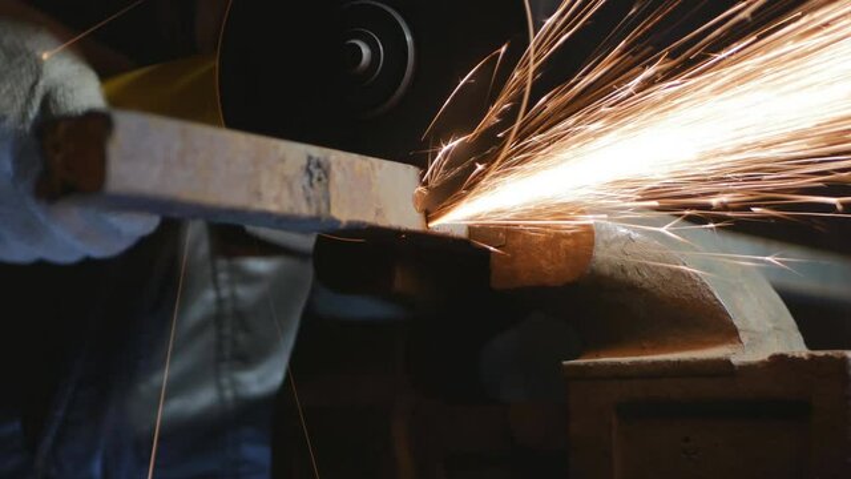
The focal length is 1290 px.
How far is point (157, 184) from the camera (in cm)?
86.9
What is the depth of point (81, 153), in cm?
85.3
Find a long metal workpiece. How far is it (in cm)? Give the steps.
Location: (222, 174)
Endpoints: (44, 151), (422, 214)
Apparent span = √((422 − 44)² + (214 − 151)²) = 383 px
True span ≈ 27.0 cm
Distance from the camera = focal length × true span ÷ apparent span = 1290 × 27.0 ÷ 383 = 90.9 cm
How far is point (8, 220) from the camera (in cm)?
113.2
